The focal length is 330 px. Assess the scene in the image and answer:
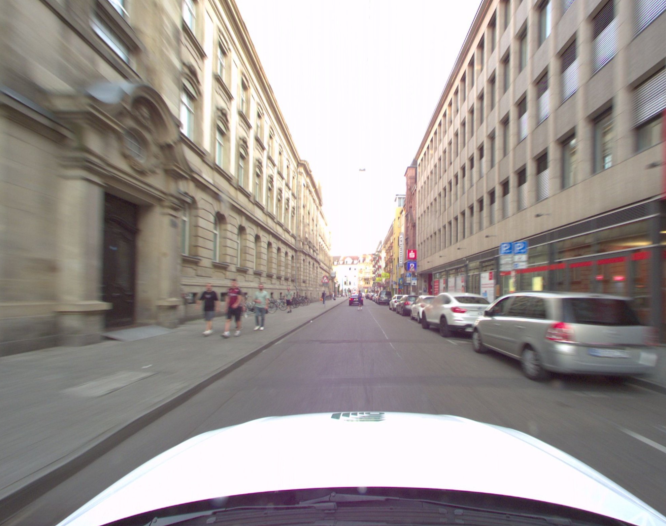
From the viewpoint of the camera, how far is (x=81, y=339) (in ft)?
25.5

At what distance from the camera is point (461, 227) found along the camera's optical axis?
24771mm

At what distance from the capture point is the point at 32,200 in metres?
7.47

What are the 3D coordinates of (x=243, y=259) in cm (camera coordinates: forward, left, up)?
(2258, 594, 15)

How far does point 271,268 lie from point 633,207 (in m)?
24.7

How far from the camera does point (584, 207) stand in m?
11.0

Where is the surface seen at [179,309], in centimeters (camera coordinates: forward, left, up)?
(1258, 572, -177)

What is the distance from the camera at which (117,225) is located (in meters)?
10.3

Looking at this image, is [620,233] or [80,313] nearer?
[80,313]

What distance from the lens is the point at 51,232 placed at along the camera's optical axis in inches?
309

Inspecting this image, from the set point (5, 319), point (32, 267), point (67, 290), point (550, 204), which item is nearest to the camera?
point (5, 319)

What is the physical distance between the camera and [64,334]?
7.81 meters

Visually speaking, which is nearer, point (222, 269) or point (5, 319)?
point (5, 319)

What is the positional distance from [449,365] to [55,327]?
28.8 ft

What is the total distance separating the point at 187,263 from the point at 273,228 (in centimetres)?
1552

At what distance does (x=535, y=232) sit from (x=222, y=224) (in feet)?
53.0

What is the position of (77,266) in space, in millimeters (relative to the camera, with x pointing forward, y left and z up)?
(8002, 5879, -116)

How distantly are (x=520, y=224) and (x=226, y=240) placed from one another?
1567 centimetres

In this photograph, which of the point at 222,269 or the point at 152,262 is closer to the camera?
the point at 152,262

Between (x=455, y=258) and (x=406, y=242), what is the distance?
24019mm

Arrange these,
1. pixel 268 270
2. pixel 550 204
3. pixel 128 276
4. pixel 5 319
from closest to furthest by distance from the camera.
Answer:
pixel 5 319 < pixel 128 276 < pixel 550 204 < pixel 268 270

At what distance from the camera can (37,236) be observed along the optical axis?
7500mm

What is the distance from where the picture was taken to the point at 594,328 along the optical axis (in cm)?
484
